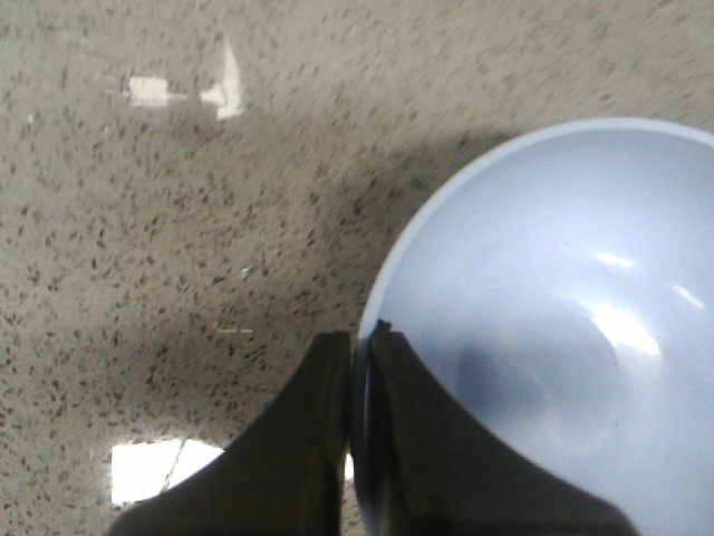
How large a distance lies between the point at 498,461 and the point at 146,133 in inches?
6.27

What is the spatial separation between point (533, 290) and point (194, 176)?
0.117 meters

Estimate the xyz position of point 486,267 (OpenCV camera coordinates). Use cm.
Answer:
(3.8, 0.7, 16.1)

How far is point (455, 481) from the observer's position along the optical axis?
0.066 m

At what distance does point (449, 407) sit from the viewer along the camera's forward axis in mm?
87

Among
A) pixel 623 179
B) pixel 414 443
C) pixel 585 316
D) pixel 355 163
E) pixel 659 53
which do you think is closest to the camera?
pixel 414 443

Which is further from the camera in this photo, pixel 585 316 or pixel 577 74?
pixel 577 74

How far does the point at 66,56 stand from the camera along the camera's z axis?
18.6 cm

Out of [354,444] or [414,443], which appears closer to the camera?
[414,443]

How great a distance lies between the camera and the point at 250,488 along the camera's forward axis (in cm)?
6.5

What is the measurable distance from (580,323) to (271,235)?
10.4cm

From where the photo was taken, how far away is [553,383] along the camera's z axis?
0.558ft

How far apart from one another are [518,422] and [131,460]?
121 mm

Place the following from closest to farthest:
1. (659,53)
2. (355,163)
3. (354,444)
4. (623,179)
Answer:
(354,444)
(623,179)
(355,163)
(659,53)

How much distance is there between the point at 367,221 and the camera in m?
0.191

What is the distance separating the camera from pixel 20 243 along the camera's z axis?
0.579 feet

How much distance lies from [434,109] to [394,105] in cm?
1.5

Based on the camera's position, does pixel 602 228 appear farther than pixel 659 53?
No

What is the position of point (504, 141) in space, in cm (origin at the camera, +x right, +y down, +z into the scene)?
(5.4, -3.7, 20.2)

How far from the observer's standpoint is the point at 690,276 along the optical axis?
0.524ft

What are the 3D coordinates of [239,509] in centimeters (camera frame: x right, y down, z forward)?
(-1.3, 2.9, 6.0)

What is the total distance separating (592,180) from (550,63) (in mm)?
78

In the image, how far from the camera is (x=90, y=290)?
0.581 feet
